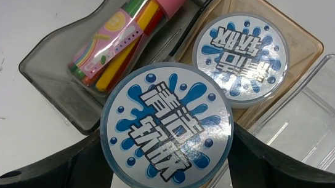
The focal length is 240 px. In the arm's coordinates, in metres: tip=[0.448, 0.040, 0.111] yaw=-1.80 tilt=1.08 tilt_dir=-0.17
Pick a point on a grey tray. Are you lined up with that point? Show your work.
Grey tray: at (44, 68)
Going straight down, the gripper lands at: (171, 129)
Error right in the image ≈ -0.104 m
Error up in the image ≈ 0.051 m
Image right, in the arm's axes = (cos(yaw), sin(yaw)) = (cos(-1.80), sin(-1.80)) = (-0.227, -0.974)
Image up, in the arm's axes = (-sin(yaw), cos(yaw)) = (0.974, -0.227)
Move = error right × image right + error up × image up = -0.104 × (-0.227, -0.974) + 0.051 × (0.974, -0.227) = (0.073, 0.090) m
Target = tip + move = (0.448, 0.040) + (0.073, 0.090) = (0.521, 0.130) m
Length of the move = √(0.073² + 0.090²) = 0.116 m
Lined up (within 0.02 m)? 0.116 ≥ 0.02, so no
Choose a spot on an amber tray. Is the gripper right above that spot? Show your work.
Amber tray: at (305, 47)
Going straight down, the gripper lands at: (171, 129)
Error right in the image ≈ 0.091 m
Error up in the image ≈ 0.056 m
Image right, in the arm's axes = (cos(yaw), sin(yaw)) = (cos(-1.80), sin(-1.80)) = (-0.227, -0.974)
Image up, in the arm's axes = (-sin(yaw), cos(yaw)) = (0.974, -0.227)
Move = error right × image right + error up × image up = 0.091 × (-0.227, -0.974) + 0.056 × (0.974, -0.227) = (0.034, -0.101) m
Target = tip + move = (0.448, 0.040) + (0.034, -0.101) = (0.482, -0.061) m
Length of the move = √(0.034² + (-0.101)²) = 0.107 m
Lined up (within 0.02 m)? 0.107 ≥ 0.02, so no
